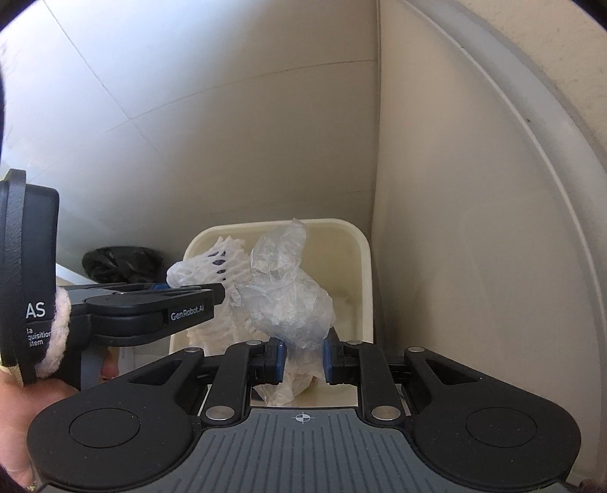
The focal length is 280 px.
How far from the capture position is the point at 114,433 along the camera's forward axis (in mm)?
41

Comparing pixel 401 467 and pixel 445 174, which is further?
pixel 445 174

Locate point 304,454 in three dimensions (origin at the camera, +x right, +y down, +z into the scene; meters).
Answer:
(-0.001, 0.037, 0.045)

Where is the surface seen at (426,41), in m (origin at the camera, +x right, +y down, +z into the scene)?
(0.078, -0.142, 0.131)

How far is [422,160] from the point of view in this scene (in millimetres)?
218

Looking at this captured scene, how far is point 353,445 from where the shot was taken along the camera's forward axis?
0.05m

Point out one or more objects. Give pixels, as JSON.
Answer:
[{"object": "crumpled clear plastic bag", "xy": [288, 300]}]

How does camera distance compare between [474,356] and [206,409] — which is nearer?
[206,409]

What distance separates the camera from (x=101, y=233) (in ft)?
1.78

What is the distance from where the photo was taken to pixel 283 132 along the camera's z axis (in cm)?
35.3

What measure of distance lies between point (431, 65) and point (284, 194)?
14.35 inches

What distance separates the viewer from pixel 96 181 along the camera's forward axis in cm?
38.4

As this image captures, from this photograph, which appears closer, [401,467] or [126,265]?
[401,467]

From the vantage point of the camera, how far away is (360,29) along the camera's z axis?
21.6 centimetres

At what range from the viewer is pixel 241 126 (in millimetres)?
337

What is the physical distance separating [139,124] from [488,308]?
0.42 metres

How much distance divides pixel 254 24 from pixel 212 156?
212 mm

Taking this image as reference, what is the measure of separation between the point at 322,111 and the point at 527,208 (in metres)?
0.30
